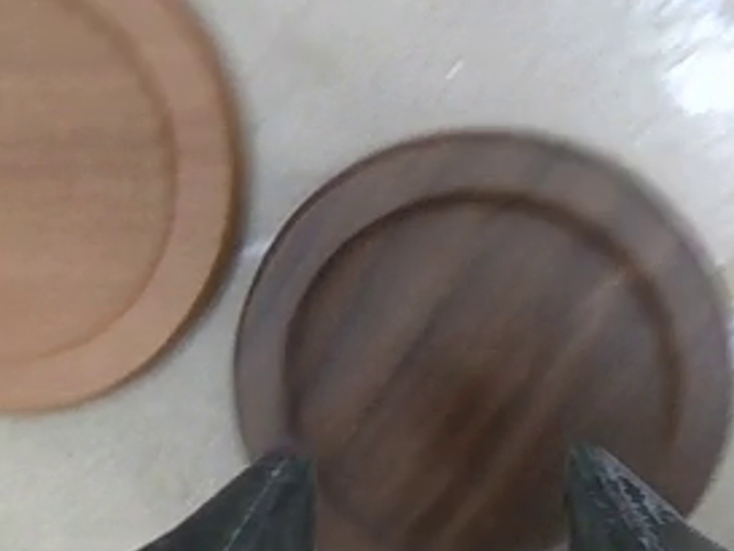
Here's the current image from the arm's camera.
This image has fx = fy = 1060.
<question>the depth at the spot at column 194, row 399? Tell me briefly.</question>
<answer>Estimated at 200 mm.</answer>
<question>What's the z-distance of the spot at column 633, row 361 from the camera? Tell me briefly.</question>
<answer>It's about 186 mm away.</answer>
<question>Estimate how far the spot at column 633, row 361 lies from the spot at column 719, row 138 in the physical scene. Tell me briefly.</question>
<answer>Around 42 mm, point to point.</answer>
<question>does the spot at column 410, row 353 sit further than 85 mm away from the lens</question>
<answer>yep</answer>
<question>Let me know whether the spot at column 719, row 138 is farther from the camera than 80 mm.</question>
<answer>yep</answer>
<question>Is the spot at column 391, row 536 less than 300 mm from the camera?</question>
<answer>yep</answer>
<question>Judging from the image, how far is the spot at column 36, row 364 from the spot at column 194, row 399? Tell me briefly.</question>
<answer>Roughly 29 mm.</answer>
<question>The spot at column 76, row 103 — depth? Tell me briefly.</question>
<answer>The depth is 188 mm.</answer>
